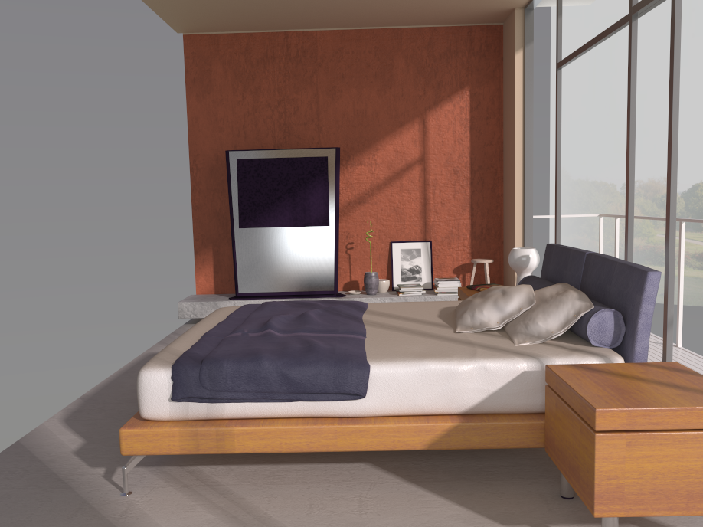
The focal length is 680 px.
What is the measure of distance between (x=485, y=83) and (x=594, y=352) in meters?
5.00

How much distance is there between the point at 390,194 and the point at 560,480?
501cm

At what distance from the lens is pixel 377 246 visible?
7.65 m

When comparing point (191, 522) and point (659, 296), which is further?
point (659, 296)

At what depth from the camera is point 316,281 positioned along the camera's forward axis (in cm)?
721

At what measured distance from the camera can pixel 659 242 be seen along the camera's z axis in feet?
72.9

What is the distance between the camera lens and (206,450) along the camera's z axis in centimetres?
301

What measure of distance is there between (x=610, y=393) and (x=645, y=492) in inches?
13.8

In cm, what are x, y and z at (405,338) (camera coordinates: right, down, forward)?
(28, 39, 351)

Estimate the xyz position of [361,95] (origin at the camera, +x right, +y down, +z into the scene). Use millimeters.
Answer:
(113, -1847, 7502)

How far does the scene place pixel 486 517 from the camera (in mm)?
2732

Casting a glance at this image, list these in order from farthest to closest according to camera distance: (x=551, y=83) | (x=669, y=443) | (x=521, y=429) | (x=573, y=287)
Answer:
(x=551, y=83)
(x=573, y=287)
(x=521, y=429)
(x=669, y=443)

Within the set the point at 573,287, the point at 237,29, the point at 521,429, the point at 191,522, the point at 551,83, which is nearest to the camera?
the point at 191,522

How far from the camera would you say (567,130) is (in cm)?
2389

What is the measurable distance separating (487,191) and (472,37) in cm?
168

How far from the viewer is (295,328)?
372 cm

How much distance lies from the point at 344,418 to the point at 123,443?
99 cm

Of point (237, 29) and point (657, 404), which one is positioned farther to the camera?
point (237, 29)

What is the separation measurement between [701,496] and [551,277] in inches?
89.1

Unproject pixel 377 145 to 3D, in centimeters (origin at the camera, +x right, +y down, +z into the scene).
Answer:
(29, -131, 755)

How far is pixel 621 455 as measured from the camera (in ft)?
7.57

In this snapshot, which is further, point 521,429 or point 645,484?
point 521,429

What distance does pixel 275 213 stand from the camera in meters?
7.20
